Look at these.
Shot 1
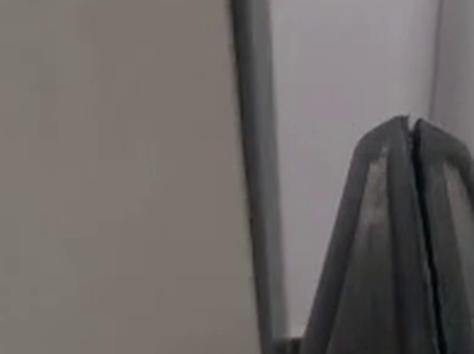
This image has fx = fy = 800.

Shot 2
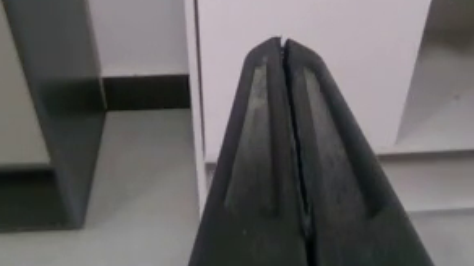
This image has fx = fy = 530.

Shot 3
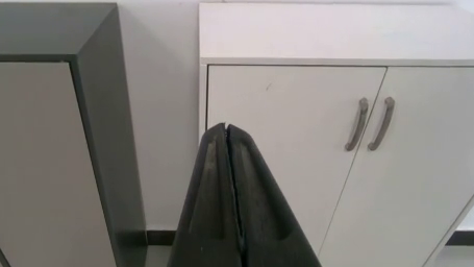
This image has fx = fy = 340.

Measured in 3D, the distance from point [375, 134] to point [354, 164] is 63 mm.
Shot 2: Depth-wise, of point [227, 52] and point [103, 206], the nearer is point [227, 52].
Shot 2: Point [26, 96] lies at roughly 594 mm from the camera.
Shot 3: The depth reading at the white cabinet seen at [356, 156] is 578 mm.
